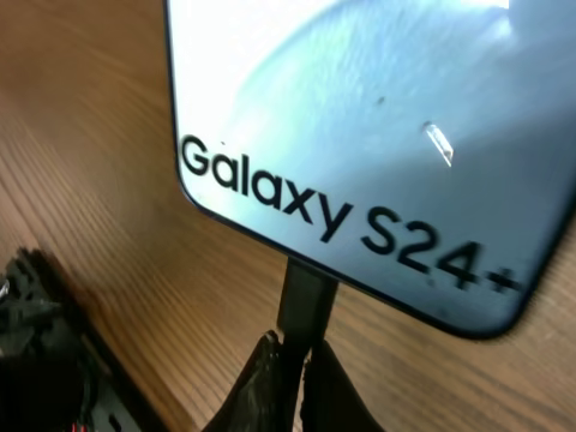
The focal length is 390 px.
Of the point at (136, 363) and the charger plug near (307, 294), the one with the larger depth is the point at (136, 363).
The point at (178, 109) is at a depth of 7.9 cm.
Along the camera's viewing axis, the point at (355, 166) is 6.3 cm out.
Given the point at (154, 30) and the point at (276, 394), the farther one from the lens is the point at (154, 30).
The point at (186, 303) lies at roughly 32.8 cm from the camera.
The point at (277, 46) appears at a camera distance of 6.1 cm.
